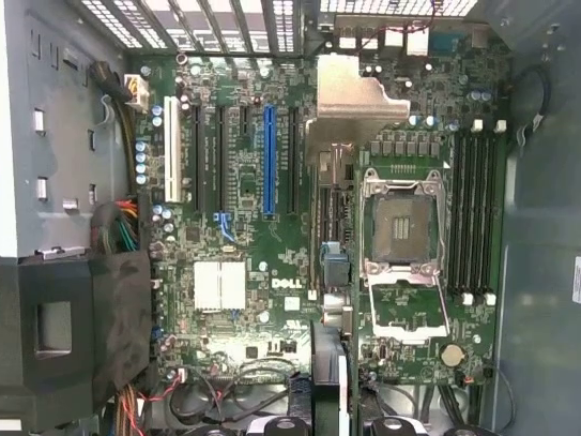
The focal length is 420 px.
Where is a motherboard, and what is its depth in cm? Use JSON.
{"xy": [301, 259], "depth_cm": 37.2}
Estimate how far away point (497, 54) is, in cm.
35.7
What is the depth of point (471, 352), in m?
0.384
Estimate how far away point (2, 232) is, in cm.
22.1
